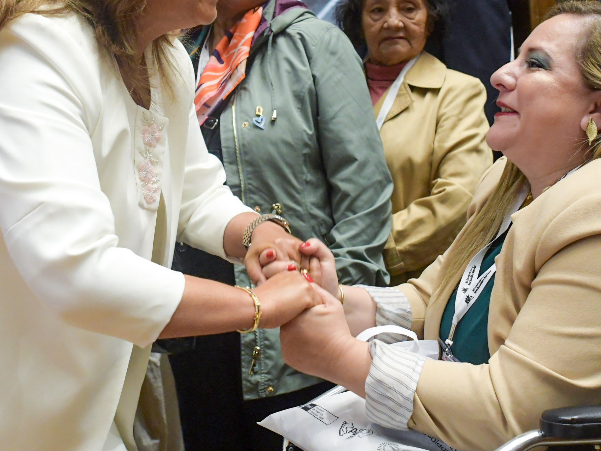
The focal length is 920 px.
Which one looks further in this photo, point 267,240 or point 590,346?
point 267,240

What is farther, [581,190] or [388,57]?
[388,57]

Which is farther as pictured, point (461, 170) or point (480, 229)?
point (461, 170)

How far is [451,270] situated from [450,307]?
75mm

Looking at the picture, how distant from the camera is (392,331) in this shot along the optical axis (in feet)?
4.83

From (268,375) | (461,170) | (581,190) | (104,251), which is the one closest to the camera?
(104,251)

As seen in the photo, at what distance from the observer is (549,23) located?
1.44 meters

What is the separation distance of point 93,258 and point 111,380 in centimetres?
24

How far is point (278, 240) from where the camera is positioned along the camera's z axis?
146 centimetres

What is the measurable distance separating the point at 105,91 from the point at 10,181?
210 mm

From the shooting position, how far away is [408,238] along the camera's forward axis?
2.15 metres

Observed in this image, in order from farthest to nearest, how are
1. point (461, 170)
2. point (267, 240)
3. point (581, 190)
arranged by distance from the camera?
point (461, 170)
point (267, 240)
point (581, 190)

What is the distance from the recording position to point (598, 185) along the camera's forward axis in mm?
1223

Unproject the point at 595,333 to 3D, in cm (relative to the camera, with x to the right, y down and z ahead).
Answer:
(37, 14, 115)

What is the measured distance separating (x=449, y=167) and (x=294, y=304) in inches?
44.0

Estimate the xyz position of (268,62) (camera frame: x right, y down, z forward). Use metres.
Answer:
(-0.07, -0.36, 2.02)

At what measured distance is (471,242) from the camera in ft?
5.09

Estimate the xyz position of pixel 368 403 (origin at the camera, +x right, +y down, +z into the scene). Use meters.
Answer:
(0.09, 0.24, 1.25)

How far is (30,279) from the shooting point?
1040mm

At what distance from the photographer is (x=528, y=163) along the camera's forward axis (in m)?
1.43

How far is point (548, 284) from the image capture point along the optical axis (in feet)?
3.92

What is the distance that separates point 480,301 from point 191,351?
2.56 feet

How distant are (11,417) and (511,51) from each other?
86.5 inches
